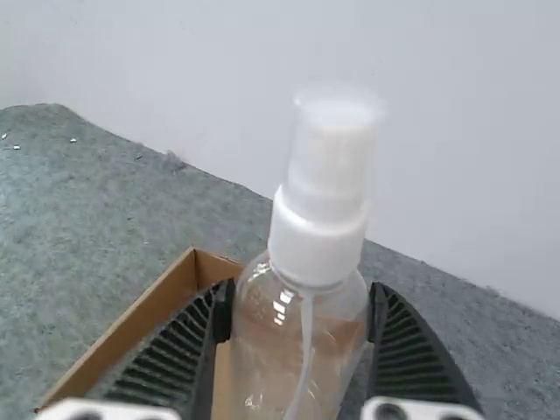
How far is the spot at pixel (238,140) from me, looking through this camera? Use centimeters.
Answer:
48.1 centimeters
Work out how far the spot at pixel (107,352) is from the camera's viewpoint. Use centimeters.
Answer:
27.9 centimeters
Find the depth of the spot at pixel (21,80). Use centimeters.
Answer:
65.2 centimeters
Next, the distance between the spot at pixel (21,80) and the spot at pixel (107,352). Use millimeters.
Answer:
572 millimeters
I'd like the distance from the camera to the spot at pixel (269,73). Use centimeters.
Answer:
40.6 centimeters
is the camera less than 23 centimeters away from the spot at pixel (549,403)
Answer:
no
